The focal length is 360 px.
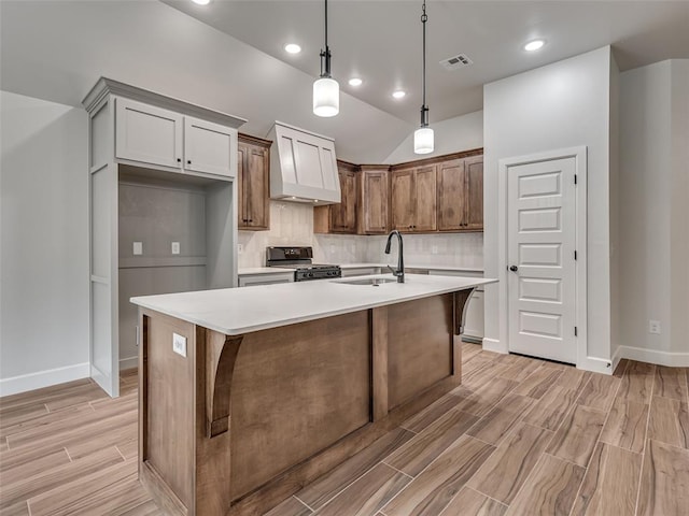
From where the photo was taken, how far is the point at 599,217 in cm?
327

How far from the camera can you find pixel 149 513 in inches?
61.8

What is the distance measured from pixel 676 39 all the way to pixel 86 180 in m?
5.33

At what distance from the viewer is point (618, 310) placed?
3.67 meters

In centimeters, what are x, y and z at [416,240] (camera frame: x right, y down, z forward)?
(110, -27, 546)

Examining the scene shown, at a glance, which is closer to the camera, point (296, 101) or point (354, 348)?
point (354, 348)

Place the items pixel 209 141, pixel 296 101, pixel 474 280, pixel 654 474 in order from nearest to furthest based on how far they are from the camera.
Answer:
pixel 654 474 → pixel 474 280 → pixel 209 141 → pixel 296 101

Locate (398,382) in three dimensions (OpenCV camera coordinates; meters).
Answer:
(0.36, 0.82, 2.36)

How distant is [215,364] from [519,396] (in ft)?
8.08

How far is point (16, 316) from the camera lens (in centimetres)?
285

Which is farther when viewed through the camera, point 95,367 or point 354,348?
point 95,367

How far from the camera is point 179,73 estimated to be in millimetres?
3219

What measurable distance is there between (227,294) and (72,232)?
6.78ft

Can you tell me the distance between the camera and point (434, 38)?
3.14m

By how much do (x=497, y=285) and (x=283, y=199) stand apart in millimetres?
2751

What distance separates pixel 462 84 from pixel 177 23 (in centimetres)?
291

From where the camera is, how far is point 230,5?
2.69m

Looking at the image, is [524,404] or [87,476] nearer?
[87,476]

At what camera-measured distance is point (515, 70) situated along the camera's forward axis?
3676 mm

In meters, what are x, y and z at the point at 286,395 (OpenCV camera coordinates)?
(-0.27, 0.65, 1.69)

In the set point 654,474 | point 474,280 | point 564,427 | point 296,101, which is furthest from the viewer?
point 296,101

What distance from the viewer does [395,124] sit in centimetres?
518

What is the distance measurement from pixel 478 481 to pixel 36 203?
372 cm
